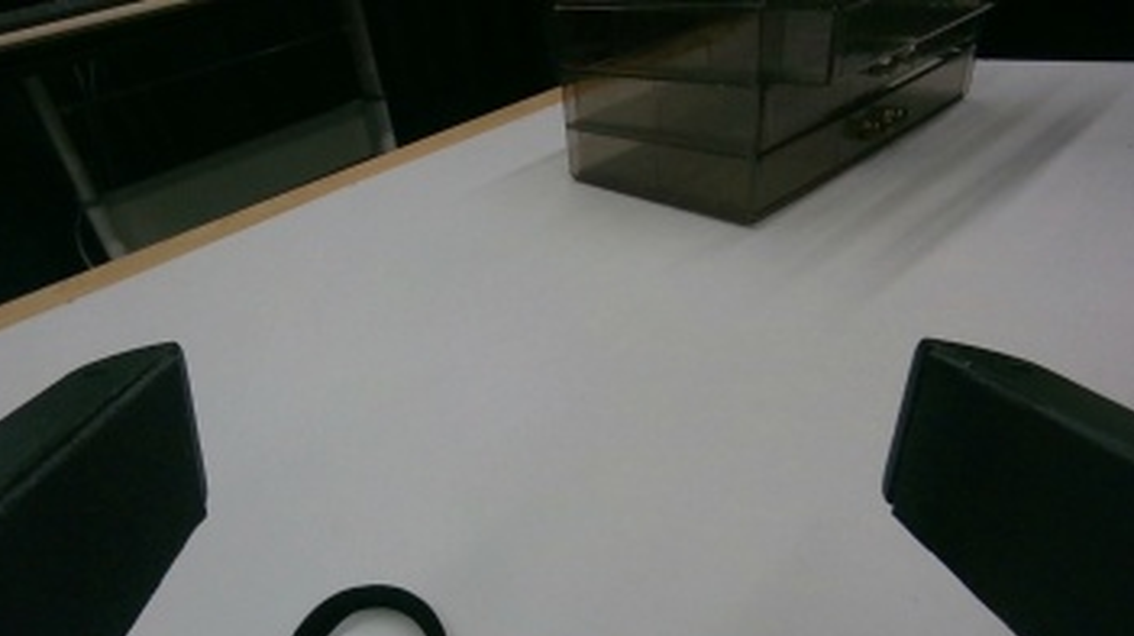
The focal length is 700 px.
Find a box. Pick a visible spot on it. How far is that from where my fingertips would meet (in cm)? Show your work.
Where the fingertips would meet: pixel (556, 400), depth ≈ 11.2 cm
Box: pixel (735, 98), depth ≈ 33.1 cm
Forward = object depth − fingertip depth = 33.1 − 11.2 = 21.9 cm
Right of the fingertips ≈ 10.4 cm
Down from the fingertips ≈ -13.9 cm
Straight-line distance = √(forward² + right² + down²) = √(21.9² + 10.4² + (-13.9)²) = 27.9 cm
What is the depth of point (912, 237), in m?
0.329
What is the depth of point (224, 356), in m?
0.339
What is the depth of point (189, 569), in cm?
22.8
